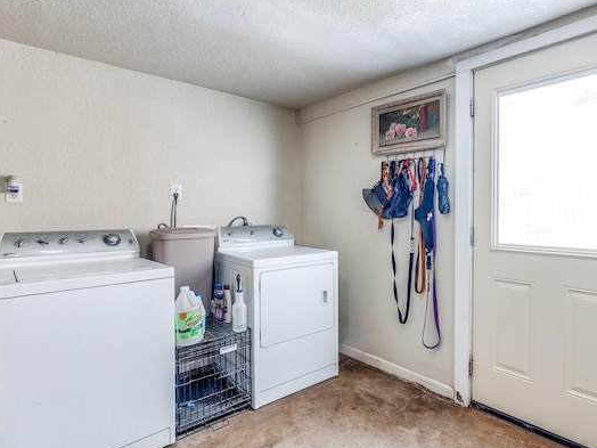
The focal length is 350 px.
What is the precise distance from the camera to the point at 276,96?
2.90m

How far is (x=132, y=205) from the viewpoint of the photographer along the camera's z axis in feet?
8.02

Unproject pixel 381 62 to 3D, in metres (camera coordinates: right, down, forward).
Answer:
(0.54, -1.05, 2.20)

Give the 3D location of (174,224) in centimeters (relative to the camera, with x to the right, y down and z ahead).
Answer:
(-90, 0, 262)

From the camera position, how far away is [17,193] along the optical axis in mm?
2082

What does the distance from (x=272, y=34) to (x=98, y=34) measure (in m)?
0.94

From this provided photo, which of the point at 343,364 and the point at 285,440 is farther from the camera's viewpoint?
the point at 343,364

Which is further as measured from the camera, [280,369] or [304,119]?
[304,119]

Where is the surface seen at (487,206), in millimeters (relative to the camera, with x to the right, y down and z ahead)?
(1099, -100, 1932)

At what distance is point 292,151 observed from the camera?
3260 millimetres

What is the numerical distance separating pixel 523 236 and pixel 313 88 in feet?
5.96

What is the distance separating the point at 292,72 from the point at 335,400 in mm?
2187

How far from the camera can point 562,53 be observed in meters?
1.62

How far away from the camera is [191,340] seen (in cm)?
191

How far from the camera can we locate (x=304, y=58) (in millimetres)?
2177

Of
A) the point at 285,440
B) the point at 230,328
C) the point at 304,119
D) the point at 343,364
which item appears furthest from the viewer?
the point at 304,119

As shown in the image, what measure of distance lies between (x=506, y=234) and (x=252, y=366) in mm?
1671

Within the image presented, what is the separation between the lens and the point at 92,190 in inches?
90.9

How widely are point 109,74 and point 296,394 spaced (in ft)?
7.91

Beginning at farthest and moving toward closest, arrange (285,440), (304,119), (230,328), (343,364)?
(304,119) > (343,364) > (230,328) > (285,440)

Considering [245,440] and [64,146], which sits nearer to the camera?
[245,440]

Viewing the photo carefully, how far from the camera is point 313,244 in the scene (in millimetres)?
3187

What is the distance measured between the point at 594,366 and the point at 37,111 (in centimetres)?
328
